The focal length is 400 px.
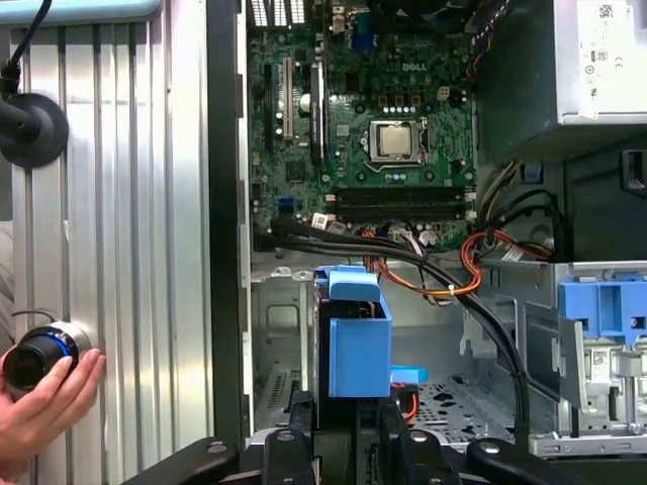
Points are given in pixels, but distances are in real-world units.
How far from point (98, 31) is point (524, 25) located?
0.443 m

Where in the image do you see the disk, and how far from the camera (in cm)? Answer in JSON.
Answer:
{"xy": [359, 338], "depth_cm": 12.5}

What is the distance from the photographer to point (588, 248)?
409 millimetres

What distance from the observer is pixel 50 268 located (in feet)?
1.452

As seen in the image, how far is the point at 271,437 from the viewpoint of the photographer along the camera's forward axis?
0.109 meters

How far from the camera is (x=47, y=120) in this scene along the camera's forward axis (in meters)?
0.435

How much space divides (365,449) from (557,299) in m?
0.229

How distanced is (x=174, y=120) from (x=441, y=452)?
0.446 m

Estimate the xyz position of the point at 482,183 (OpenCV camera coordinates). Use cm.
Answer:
(17.8, -7.2, 44.7)

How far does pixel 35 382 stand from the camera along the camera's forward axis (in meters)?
0.395

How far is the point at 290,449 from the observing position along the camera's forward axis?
0.102 meters

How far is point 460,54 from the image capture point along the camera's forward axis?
437 millimetres

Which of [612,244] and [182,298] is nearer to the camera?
[612,244]

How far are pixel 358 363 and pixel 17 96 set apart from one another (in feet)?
1.670

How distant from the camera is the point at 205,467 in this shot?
0.094m

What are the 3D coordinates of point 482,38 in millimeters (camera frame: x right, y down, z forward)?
(169, -222, 421)

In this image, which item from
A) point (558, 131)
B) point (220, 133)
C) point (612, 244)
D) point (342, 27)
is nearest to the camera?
point (220, 133)

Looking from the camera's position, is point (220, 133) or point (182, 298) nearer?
point (220, 133)
